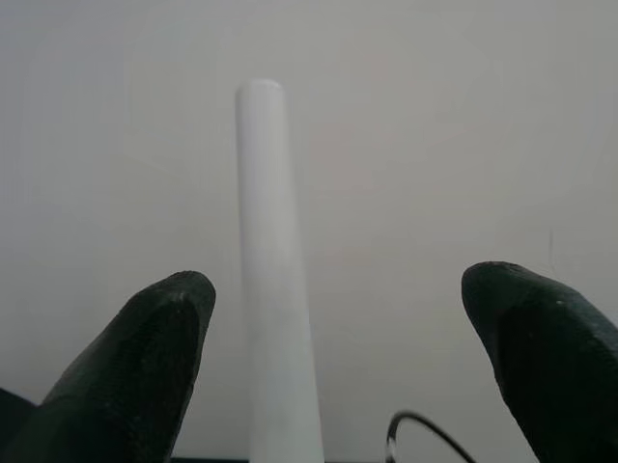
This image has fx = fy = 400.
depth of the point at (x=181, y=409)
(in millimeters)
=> 74 millimeters
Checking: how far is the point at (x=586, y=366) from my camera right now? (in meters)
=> 0.061 meters
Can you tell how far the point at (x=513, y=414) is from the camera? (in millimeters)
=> 78 millimeters
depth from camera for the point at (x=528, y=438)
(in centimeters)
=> 7.4 centimeters
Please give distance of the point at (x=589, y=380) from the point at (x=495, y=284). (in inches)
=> 1.0 inches
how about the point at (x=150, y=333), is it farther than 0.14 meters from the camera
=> no
